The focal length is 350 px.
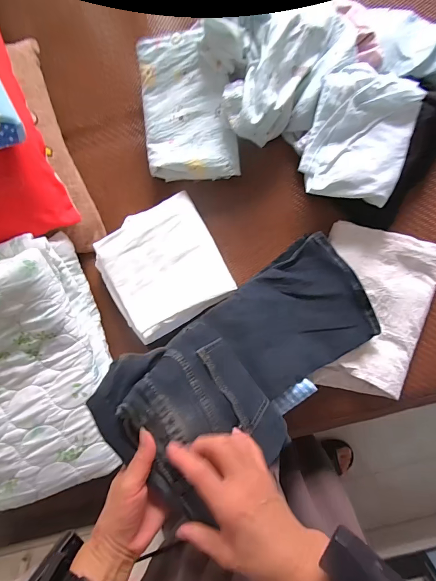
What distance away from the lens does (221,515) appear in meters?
0.318

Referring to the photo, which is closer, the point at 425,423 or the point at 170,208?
the point at 170,208

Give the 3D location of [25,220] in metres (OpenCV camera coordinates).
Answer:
(-0.342, -0.124, 0.625)

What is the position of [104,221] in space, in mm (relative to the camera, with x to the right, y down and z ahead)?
(-242, -147, 751)

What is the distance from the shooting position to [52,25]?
2.402 ft

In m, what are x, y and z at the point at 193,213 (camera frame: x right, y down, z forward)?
(-0.050, -0.155, 0.705)

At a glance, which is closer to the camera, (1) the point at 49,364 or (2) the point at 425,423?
(1) the point at 49,364

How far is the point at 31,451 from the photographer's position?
588 millimetres

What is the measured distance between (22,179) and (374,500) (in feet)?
4.879

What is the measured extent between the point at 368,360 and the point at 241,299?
27.2 cm

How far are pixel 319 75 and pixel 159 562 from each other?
2.638 feet

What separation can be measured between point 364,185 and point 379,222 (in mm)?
115

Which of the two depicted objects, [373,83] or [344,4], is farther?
[344,4]

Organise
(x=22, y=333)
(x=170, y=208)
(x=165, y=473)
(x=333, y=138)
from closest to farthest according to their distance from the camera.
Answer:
(x=165, y=473) < (x=22, y=333) < (x=333, y=138) < (x=170, y=208)

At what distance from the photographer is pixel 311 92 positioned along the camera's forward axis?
0.643 metres

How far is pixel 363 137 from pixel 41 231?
60.2 cm

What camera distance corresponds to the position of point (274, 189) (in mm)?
700

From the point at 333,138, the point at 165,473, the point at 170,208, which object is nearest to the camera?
the point at 165,473

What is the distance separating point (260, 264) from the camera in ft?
2.359

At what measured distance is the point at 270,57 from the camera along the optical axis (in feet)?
1.964

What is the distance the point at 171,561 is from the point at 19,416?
1.105 feet

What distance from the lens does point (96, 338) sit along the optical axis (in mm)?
695

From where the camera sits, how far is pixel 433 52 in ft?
2.060
